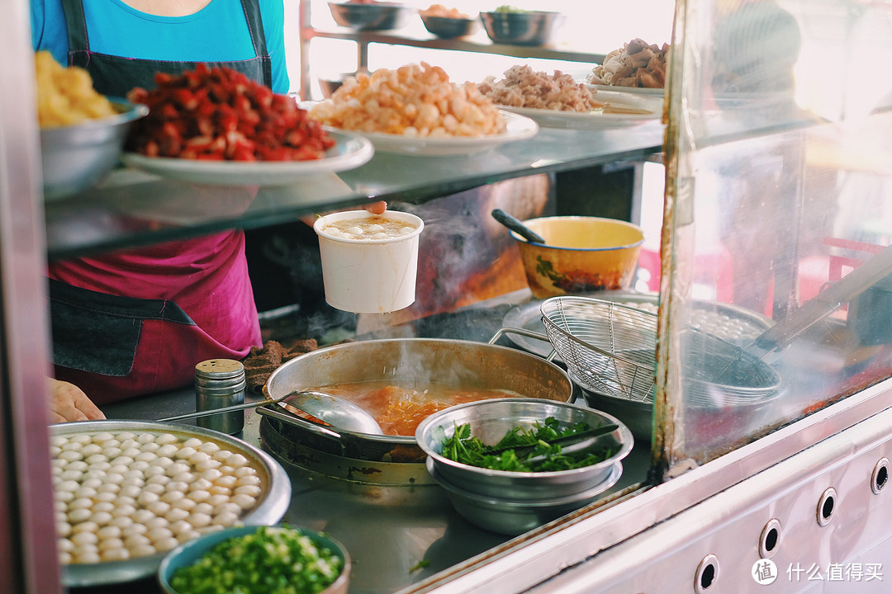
(1) What's the distance to the tray of fish balls at pixel (153,493) from the camera position? I need it in inches.
Solution: 53.8 inches
(2) Roughly how long would you say the white plate at pixel (258,169) is? I need it in inches.
Solution: 8.9 inches
(3) How far does the plate of fried food at pixel (234,134) sit from the tray of fish balls at pixel (153,493)? I need it in inches.
Solution: 18.3 inches
(4) Length of the plate of fried food at pixel (234,134) (longest side)? I need it in inches.
Solution: 8.8 inches
